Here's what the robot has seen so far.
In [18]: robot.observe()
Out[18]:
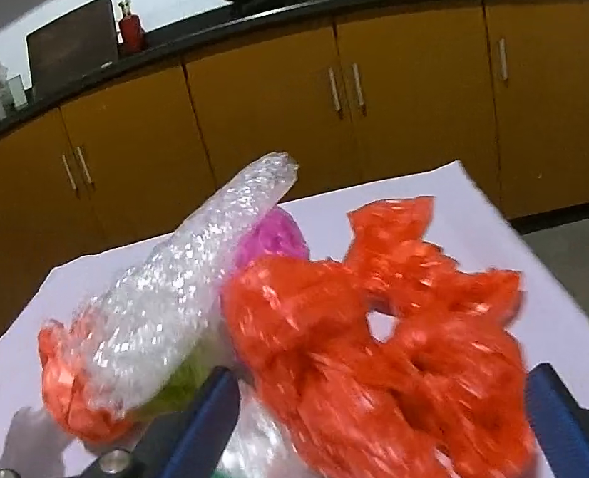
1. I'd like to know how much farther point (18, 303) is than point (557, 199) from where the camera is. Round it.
23 cm.
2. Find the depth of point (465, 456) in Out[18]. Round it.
14 cm.
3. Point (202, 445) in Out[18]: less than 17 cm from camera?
Yes.
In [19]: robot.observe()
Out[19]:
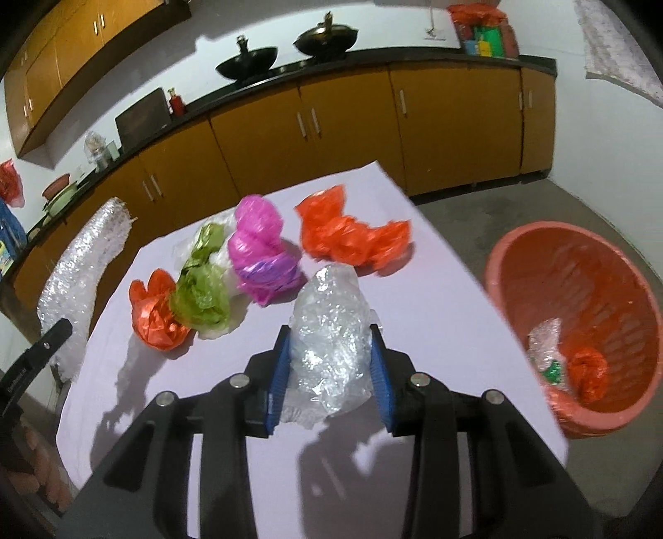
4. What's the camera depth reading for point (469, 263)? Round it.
87 cm.
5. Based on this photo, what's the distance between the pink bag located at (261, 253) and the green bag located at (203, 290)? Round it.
8 cm.
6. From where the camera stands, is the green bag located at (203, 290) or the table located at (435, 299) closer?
The table.
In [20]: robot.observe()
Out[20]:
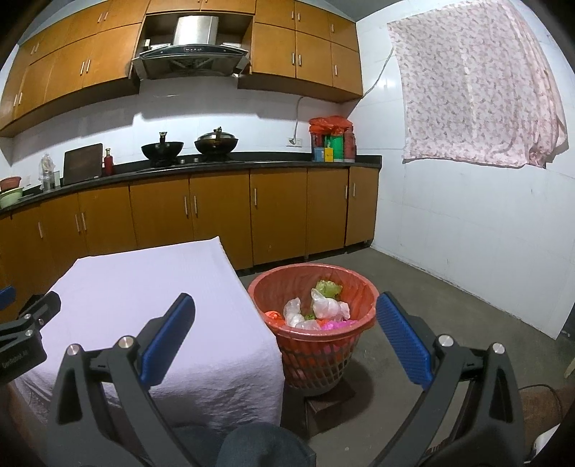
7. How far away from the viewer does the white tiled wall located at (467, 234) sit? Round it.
111 cm.
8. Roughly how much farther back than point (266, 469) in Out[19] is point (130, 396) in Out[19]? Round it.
6 cm.
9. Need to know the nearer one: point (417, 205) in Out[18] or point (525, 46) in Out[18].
Point (417, 205) in Out[18].
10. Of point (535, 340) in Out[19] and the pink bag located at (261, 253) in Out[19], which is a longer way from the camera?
Point (535, 340) in Out[19].
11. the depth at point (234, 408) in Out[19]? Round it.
6 cm.
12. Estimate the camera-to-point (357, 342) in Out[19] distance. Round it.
9 cm.
